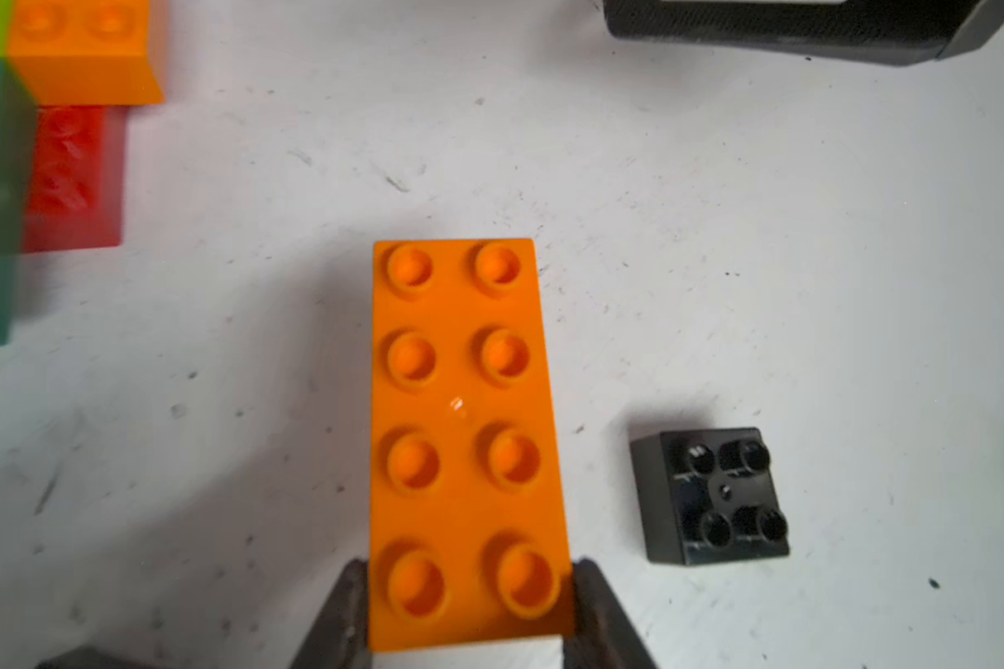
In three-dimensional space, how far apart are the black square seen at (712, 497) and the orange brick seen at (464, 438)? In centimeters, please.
9.3
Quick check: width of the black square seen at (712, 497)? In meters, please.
0.037
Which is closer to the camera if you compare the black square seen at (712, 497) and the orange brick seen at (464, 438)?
orange brick
